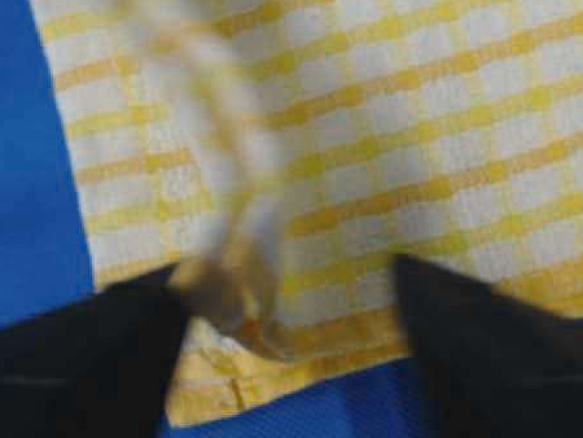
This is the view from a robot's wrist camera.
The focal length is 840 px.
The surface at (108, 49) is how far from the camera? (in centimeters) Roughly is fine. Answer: 21 cm
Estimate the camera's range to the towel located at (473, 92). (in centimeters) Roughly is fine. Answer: 18 cm
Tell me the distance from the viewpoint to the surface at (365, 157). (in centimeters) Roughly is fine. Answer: 19 cm
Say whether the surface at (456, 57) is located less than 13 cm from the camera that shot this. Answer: No
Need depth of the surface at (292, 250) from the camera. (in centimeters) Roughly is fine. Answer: 19 cm
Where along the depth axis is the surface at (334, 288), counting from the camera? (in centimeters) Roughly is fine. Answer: 18 cm
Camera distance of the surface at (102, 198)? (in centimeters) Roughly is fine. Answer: 20 cm
